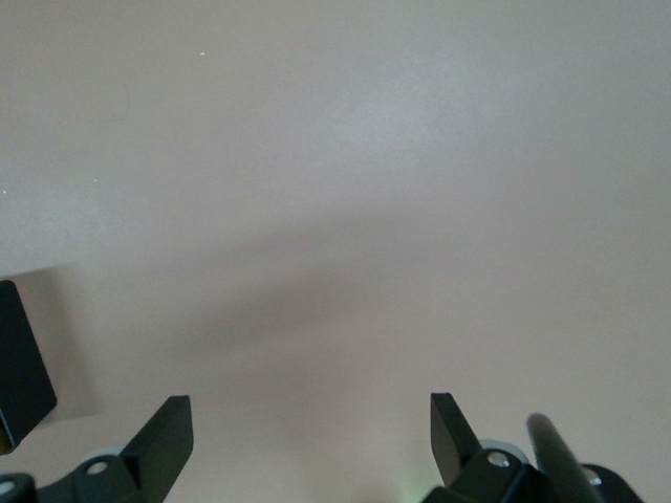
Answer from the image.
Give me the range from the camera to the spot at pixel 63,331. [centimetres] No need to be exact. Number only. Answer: 64
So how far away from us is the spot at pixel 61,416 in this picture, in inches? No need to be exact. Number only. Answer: 26
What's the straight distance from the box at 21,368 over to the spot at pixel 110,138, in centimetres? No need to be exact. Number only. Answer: 37
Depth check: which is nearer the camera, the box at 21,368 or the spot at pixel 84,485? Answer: spot at pixel 84,485
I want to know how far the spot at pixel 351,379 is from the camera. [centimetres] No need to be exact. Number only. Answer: 64
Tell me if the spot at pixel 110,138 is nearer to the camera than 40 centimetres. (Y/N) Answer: N
